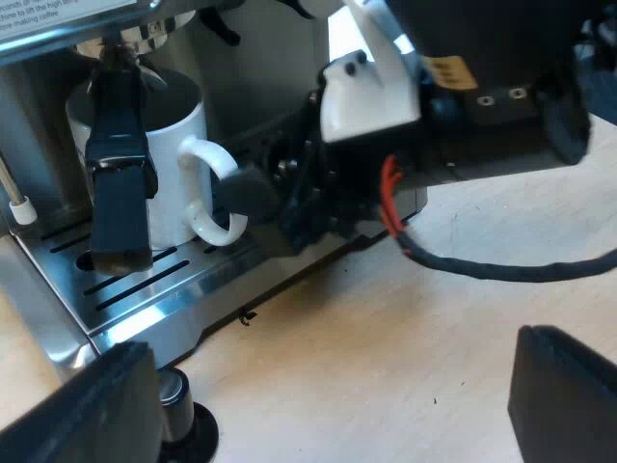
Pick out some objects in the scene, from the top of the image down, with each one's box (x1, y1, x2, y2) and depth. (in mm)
1. silver espresso machine: [0, 0, 384, 379]; 461 mm
2. black portafilter: [85, 63, 158, 275]; 239 mm
3. white mug: [66, 70, 248, 249]; 379 mm
4. black metal tamper: [158, 368, 219, 463]; 338 mm

